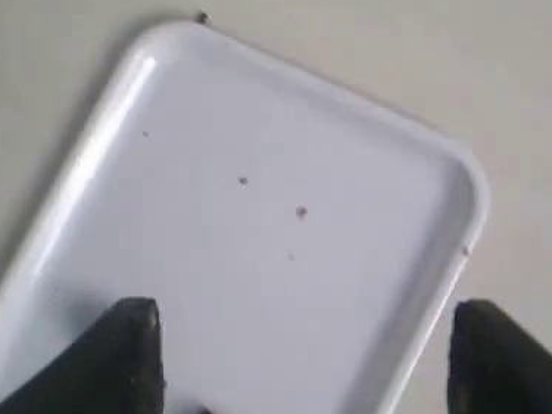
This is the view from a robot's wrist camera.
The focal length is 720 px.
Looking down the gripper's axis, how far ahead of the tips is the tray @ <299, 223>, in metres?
0.207 m in the pointing direction.
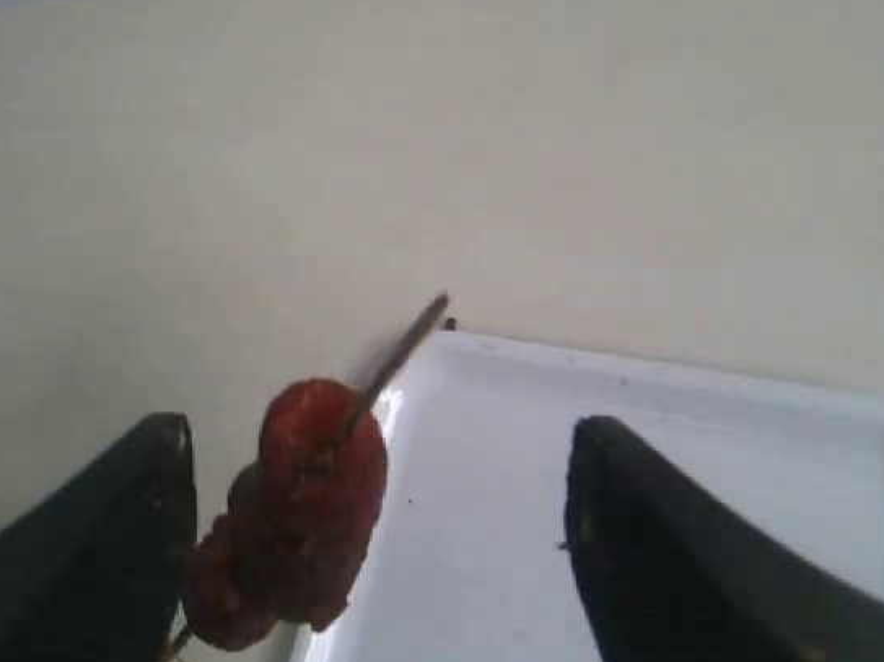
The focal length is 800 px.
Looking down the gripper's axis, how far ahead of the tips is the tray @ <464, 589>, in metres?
0.111 m in the pointing direction.
